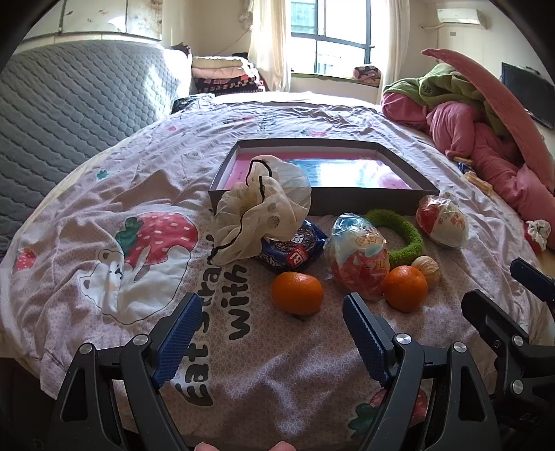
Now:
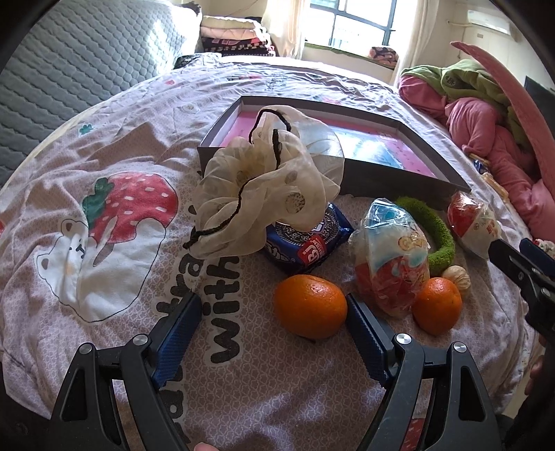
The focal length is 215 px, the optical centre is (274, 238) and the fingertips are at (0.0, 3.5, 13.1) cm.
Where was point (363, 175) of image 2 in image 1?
[340, 198]
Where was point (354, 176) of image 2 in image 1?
[332, 200]
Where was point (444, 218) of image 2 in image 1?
[413, 221]
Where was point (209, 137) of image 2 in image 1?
[215, 182]
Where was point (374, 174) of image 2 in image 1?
[350, 196]
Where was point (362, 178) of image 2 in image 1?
[340, 200]
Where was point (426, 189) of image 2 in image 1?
[400, 200]
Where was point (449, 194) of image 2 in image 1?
[418, 199]
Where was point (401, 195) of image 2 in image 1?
[371, 208]
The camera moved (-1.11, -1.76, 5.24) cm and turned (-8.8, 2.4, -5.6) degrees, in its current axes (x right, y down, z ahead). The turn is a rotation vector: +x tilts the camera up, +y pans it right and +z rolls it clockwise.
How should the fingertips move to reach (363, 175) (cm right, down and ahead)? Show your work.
Match in image 1: (340, 198)
Lens distortion: too large to triangulate
Depth ≈ 17.0 cm
Right of the camera ≈ 7.8 cm
Down from the camera ≈ -5.4 cm
Offset = (right, down, depth) - fingertips = (7.8, -5.4, 17.0) - (0.0, 3.5, 13.1) = (7.8, -8.9, 3.9) cm
Between the fingers? no
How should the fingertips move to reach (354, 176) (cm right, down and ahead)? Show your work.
Match in image 1: (332, 200)
Lens distortion: too large to triangulate
Depth ≈ 17.1 cm
Right of the camera ≈ 7.0 cm
Down from the camera ≈ -5.3 cm
Offset = (right, down, depth) - fingertips = (7.0, -5.3, 17.1) - (0.0, 3.5, 13.1) = (7.0, -8.8, 4.0) cm
Between the fingers? no
